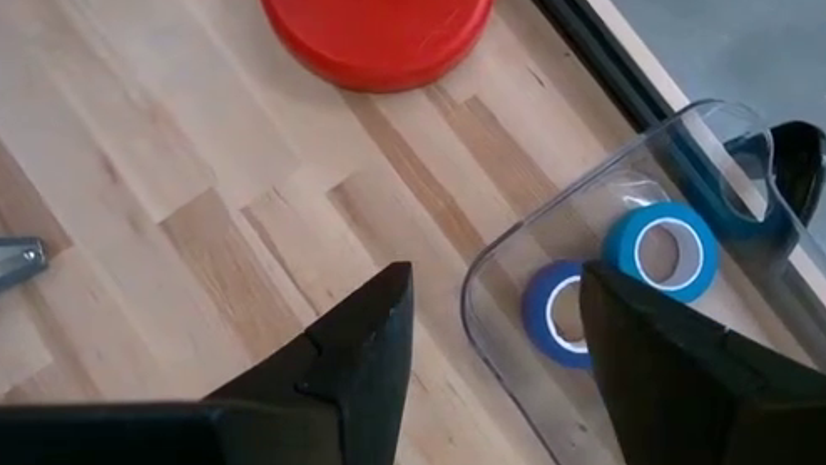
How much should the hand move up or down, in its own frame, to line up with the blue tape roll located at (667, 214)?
Down: 7.1 centimeters

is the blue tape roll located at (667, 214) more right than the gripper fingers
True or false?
True

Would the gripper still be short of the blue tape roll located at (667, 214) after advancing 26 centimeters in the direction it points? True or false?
False

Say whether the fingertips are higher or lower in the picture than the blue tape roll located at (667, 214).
Lower

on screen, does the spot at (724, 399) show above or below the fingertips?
Below

